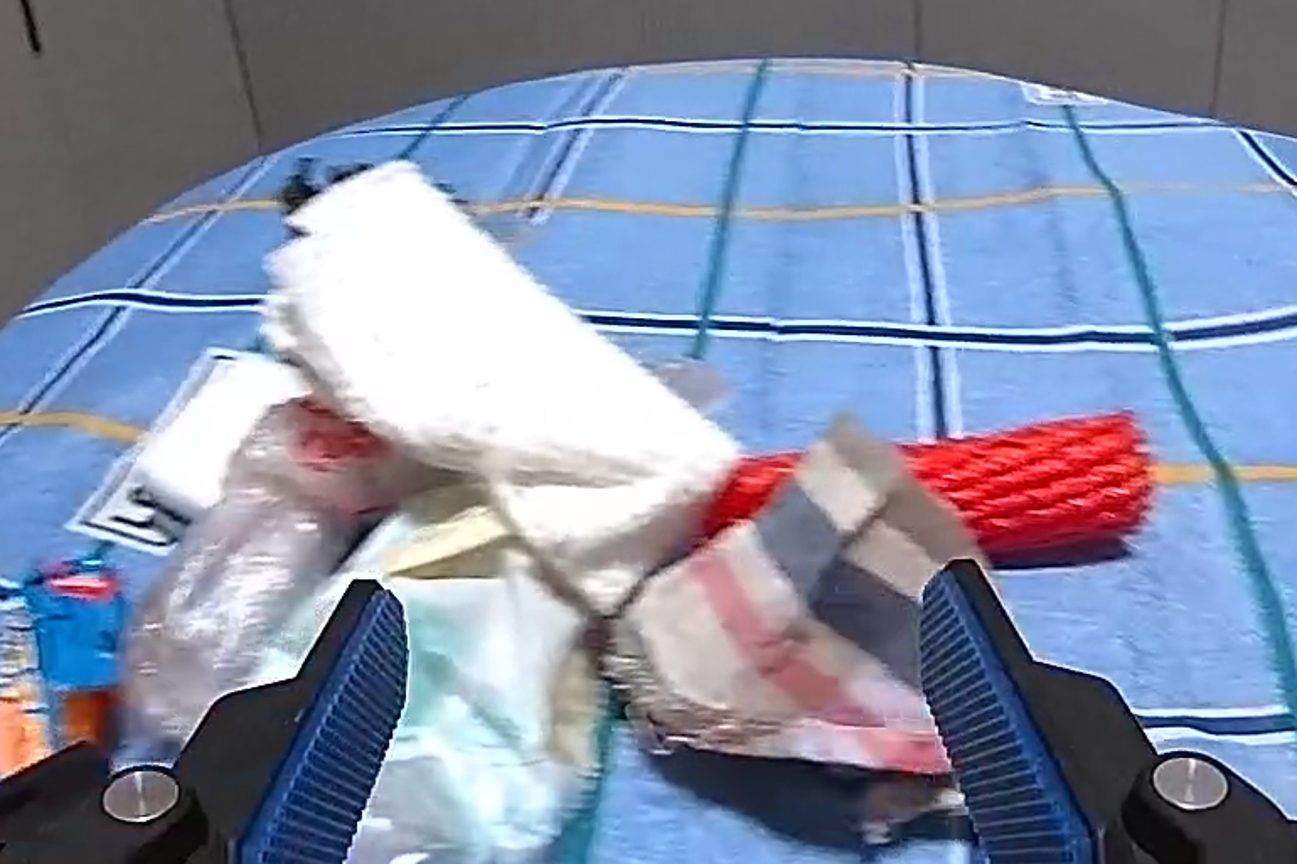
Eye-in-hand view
1. Would the horizontal pixel coordinate of the centre be smaller than that of the white cloth seen at (416, 327)?
no
2. In a left-right mirrored copy of this photo, which side shows the white cloth seen at (416, 327), left or right?
right
